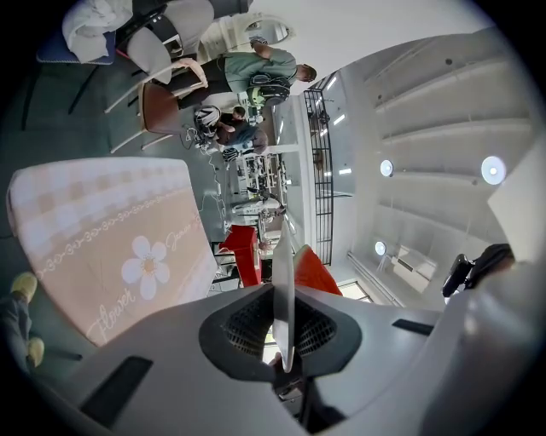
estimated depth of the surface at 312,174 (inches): 182.3
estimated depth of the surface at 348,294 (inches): 176.4
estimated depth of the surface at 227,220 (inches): 111.6
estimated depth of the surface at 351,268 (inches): 214.9
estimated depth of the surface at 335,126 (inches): 228.4
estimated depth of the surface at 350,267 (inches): 217.0
